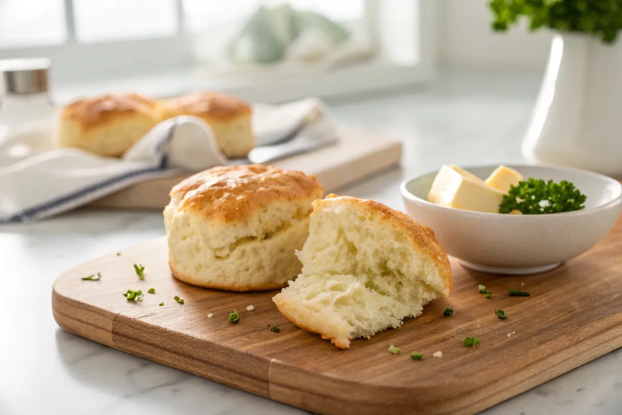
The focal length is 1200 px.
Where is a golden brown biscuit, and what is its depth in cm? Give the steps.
Pixel: (363, 271)
Endpoints: (276, 305), (436, 241)
Size in pixels = sqrt((436 - 276)^2 + (305 - 241)^2) = 172 px
Real size: about 7.3 cm
Depth = focal length * real size / size in pixels = 1200 * 7.3 / 172 = 50.9 cm
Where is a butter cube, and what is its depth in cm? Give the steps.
Pixel: (463, 192)
Endpoints: (432, 183), (500, 202)
Size in pixels = sqrt((500 - 432)^2 + (202 - 183)^2) = 71 px
Real size: about 3.3 cm
Depth = focal length * real size / size in pixels = 1200 * 3.3 / 71 = 55.8 cm
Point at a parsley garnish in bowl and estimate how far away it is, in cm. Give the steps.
Pixel: (542, 198)
Endpoints: (503, 199), (585, 196)
Size in pixels = sqrt((585 - 503)^2 + (199 - 196)^2) = 82 px
Real size: about 3.8 cm
Depth = focal length * real size / size in pixels = 1200 * 3.8 / 82 = 55.6 cm
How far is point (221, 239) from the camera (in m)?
0.532
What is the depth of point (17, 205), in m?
0.701
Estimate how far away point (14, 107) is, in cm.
77.9
